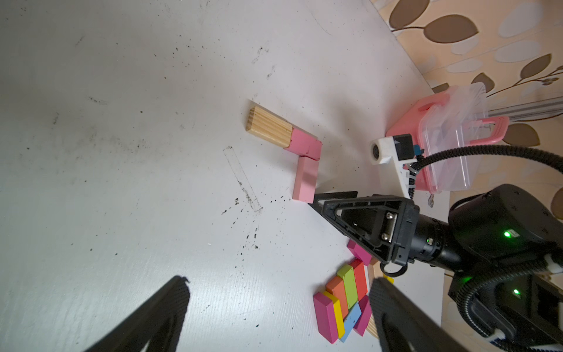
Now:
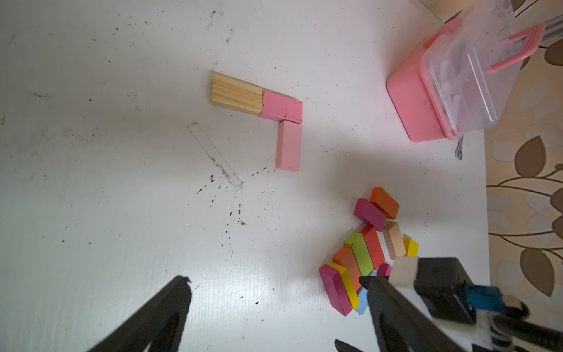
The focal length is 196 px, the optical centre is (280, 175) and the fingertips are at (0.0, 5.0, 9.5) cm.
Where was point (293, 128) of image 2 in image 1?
[311, 164]
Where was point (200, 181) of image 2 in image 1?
[226, 203]
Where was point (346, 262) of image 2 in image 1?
[336, 292]
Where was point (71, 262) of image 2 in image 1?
[95, 272]
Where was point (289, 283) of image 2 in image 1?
[287, 308]
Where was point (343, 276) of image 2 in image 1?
[334, 305]
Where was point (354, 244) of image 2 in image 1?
[345, 276]
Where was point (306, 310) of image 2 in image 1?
[297, 335]
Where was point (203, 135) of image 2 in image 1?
[235, 159]
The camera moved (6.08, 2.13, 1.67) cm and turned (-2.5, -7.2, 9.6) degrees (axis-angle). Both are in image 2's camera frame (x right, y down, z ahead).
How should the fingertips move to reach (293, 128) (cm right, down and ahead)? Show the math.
Same point in image 1: (311, 164)
Lens distortion: small
With the camera's turn undone = (311, 164) rotated by (2.5, 7.2, -9.6) degrees = (334, 148)
Shift in x = 334 - 293 = 41 px
Pixels from centre = 334 - 280 = 54 px
Depth = (focal length * move right - pixels from centre * move ahead) / shift = (196 * 6.08 - 54 * 1.67) / 41 = (1191.68 - 90.18) / 41 = 1101.5 / 41 = 26.9 cm
Right of the camera ~ 1.8 cm
Down from the camera ~ -6.0 cm
From the fingertips = (right, down, depth) - fingertips = (1.8, -6.0, 26.9) - (0.0, 5.0, 9.5) = (1.8, -11.0, 17.4) cm
Would the fingertips close on that exact spot? no
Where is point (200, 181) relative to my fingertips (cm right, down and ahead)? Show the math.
Same point in image 1: (226, 203)
Lens distortion: small
With the camera's turn undone = (226, 203) rotated by (2.5, 7.2, -9.6) degrees = (256, 200)
Shift in x = 256 - 200 = 56 px
Pixels from centre = 256 - 280 = -24 px
Depth = (focal length * move right - pixels from centre * move ahead) / shift = (196 * 6.08 - (-24) * 1.67) / 56 = (1191.68 - (-40.08)) / 56 = 1231.76 / 56 = 22.0 cm
Right of the camera = (x - centre x) * depth / focal length = (200 - 280) * 22.0 / 196 = -9.0 cm
Down from the camera = (y - centre y) * depth / focal length = (181 - 175) * 22.0 / 196 = 0.7 cm
From the fingertips = (right, down, depth) - fingertips = (-9.0, 0.7, 22.0) - (0.0, 5.0, 9.5) = (-9.0, -4.3, 12.5) cm
Would the fingertips close on that exact spot? no
